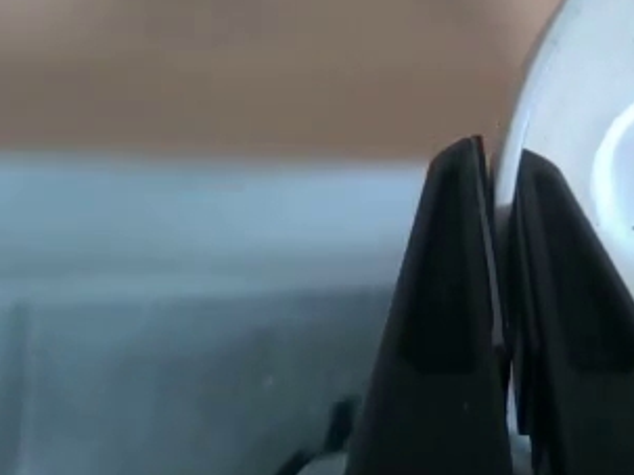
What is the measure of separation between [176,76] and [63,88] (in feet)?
0.100

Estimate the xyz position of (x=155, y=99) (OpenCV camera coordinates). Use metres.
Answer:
(-0.046, -0.041, 0.209)

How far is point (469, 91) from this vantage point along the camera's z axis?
0.229 metres

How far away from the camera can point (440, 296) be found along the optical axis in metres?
0.085

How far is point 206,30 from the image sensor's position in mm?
217

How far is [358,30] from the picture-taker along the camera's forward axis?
8.92 inches

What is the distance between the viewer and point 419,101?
22.4cm

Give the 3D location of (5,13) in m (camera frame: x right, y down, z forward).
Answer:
(-0.086, -0.063, 0.207)

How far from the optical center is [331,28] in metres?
0.225

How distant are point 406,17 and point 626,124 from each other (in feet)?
0.331

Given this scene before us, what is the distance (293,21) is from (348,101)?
0.032m

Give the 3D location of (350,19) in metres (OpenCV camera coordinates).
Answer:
(0.012, -0.073, 0.227)

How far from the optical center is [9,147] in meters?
0.201

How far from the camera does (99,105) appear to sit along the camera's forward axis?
0.206 metres

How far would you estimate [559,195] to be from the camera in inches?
3.74
